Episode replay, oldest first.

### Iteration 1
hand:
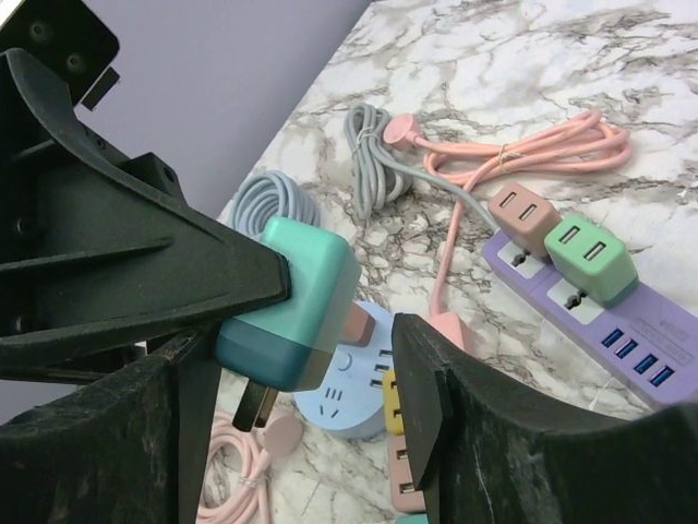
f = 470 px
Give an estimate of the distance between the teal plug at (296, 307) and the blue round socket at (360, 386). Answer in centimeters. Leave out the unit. 25.0
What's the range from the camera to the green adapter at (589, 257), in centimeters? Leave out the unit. 26.1

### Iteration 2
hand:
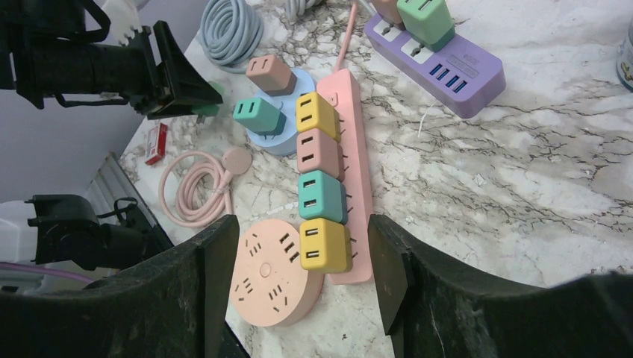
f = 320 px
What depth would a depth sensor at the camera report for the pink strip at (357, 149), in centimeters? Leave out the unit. 31.8

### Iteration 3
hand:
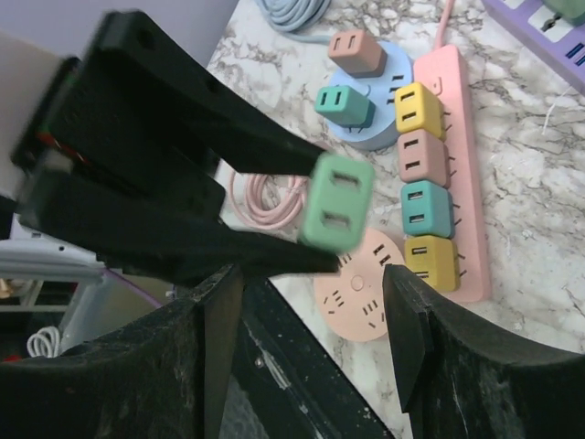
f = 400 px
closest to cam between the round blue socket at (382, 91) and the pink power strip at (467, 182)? pink power strip
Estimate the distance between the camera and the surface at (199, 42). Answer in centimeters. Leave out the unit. 69.8
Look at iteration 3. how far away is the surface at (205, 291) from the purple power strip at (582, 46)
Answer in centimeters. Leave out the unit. 31.6
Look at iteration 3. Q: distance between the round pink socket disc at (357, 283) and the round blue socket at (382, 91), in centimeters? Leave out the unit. 18.9
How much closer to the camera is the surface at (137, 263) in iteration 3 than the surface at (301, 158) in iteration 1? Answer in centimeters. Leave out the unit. 45.0
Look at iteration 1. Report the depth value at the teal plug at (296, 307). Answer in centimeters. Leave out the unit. 12.5
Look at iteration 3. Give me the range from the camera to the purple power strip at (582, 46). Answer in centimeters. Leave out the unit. 26.7
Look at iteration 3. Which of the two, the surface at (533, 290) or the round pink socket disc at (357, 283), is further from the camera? round pink socket disc at (357, 283)
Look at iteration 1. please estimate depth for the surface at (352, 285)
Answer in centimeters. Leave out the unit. 13.9
